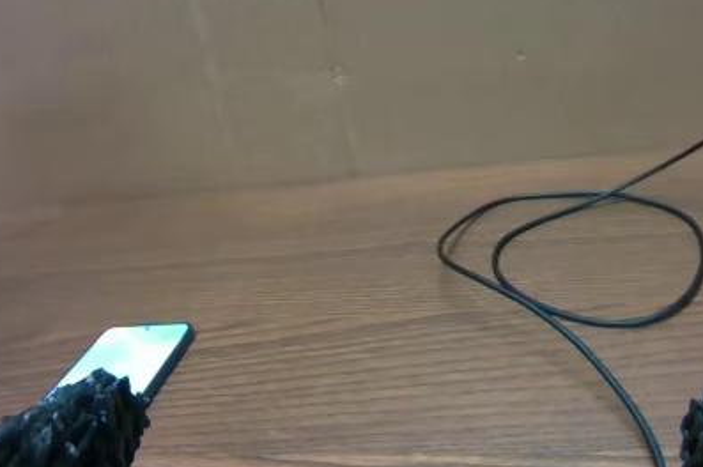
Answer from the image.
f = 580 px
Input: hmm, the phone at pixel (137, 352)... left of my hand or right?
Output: left
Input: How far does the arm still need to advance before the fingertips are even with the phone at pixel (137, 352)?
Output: 251 millimetres
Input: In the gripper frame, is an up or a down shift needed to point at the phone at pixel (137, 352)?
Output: down
